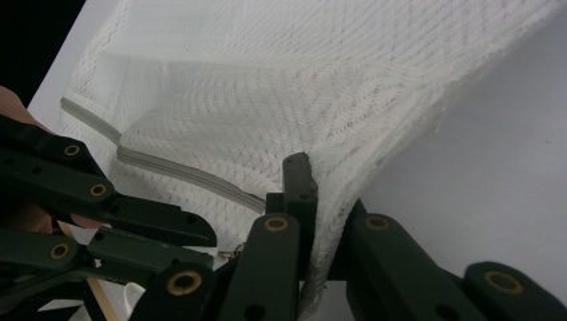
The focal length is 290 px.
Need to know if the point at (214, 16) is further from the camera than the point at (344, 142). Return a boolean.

true

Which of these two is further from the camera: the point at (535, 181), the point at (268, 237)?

point at (535, 181)

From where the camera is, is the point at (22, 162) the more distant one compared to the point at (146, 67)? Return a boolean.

false

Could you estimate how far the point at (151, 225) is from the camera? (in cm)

11.0

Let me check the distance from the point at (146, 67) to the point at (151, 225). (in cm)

16.9

